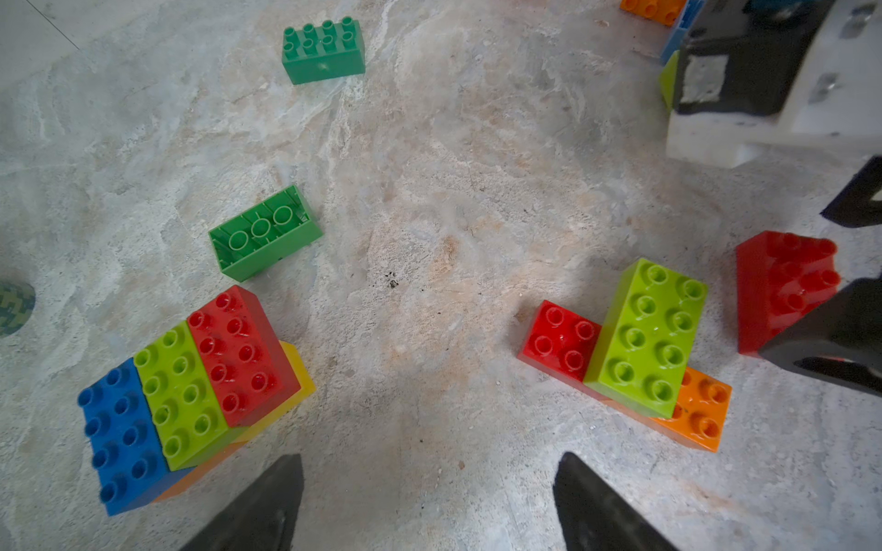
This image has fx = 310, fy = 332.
- The two-layer block: nearer than 7 inches to the end effector's fingertips? (Y/N)
- Y
- In this picture, the upright dark green brick located at (x=323, y=49) is left of the gripper or right?
- left
- how much sideways and how much vertical for the gripper to target the tipped dark green brick located at (x=264, y=231)
Report lengths in inches.
- 4.3 inches left, 1.0 inches up
- By how much should the gripper move forward to bring its tips level with the upright dark green brick located at (x=323, y=49)? Report lengths in inches.
- approximately 9.2 inches
- Would the gripper still be short of the tipped dark green brick located at (x=264, y=231) after advancing 2.7 inches in the direction it points? (Y/N)
- Y
- Going by the picture from the wrist, should the gripper shift up or shift down to point at the upright dark green brick located at (x=323, y=49)?
- up
